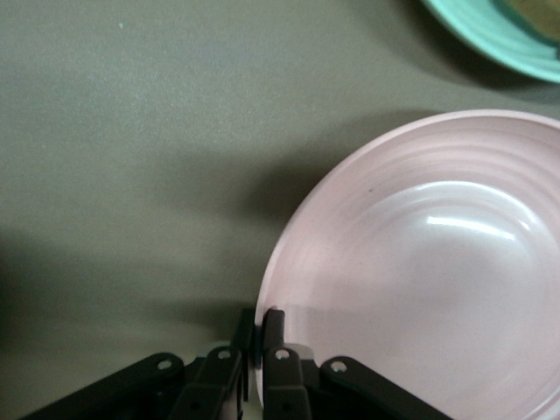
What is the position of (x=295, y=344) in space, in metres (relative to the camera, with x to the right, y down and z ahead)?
(0.006, 0.059, 0.153)

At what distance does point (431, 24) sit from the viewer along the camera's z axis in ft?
0.490

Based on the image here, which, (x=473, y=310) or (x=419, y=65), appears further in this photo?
(x=473, y=310)

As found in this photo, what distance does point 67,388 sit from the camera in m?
0.179

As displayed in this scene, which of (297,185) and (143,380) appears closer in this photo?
(143,380)

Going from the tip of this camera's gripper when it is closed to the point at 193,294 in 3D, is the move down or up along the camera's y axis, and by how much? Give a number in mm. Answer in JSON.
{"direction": "up", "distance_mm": 22}

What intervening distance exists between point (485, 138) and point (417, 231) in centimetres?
5.0

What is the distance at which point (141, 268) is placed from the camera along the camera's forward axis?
167mm

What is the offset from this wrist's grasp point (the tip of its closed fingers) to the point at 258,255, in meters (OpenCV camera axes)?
(-0.002, -0.041, 0.004)

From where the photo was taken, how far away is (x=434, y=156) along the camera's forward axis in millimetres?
152

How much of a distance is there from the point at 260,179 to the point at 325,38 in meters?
0.069

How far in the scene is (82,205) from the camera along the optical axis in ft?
0.525

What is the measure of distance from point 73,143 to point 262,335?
122 mm

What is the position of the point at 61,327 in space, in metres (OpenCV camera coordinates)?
(-0.113, 0.058, 0.172)

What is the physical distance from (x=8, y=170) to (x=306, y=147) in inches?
5.46

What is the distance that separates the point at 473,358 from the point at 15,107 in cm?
25.6

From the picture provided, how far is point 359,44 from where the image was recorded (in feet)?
0.492

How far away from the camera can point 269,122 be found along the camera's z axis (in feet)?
0.510

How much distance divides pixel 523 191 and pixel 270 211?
4.70 inches

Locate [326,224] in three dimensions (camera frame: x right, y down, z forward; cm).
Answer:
(2.1, 0.5, 16.0)

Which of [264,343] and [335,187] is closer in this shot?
[264,343]

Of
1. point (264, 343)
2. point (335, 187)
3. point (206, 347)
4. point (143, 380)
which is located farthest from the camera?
point (206, 347)

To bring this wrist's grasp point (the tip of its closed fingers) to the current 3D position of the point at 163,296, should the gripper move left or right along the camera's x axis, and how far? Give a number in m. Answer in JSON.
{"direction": "left", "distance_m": 0.050}

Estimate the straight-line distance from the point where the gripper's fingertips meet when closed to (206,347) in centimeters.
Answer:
3.1

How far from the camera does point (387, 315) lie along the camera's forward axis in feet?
0.572

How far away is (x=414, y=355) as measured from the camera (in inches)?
7.03

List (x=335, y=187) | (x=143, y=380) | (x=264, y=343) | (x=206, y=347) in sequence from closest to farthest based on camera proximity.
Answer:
(x=143, y=380) → (x=264, y=343) → (x=335, y=187) → (x=206, y=347)
